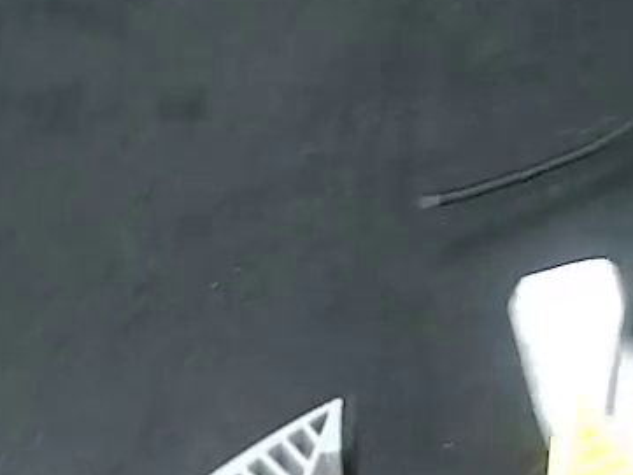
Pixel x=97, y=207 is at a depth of 23cm.
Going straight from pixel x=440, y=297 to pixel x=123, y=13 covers 13cm.
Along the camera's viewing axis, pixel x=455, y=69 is 23cm out.
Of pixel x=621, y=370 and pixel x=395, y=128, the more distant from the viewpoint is pixel x=395, y=128.
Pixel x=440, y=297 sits 21cm from the camera.
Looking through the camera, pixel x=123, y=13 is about 25cm away.
